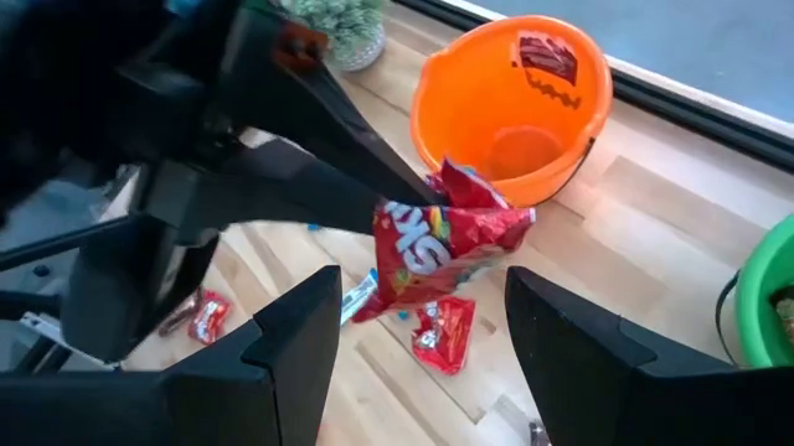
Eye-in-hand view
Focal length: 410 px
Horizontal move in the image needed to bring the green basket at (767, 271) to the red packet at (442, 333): left.
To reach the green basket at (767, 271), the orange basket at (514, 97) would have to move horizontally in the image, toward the right.
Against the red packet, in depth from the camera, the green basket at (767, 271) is closer.
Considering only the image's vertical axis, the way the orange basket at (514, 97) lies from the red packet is up.
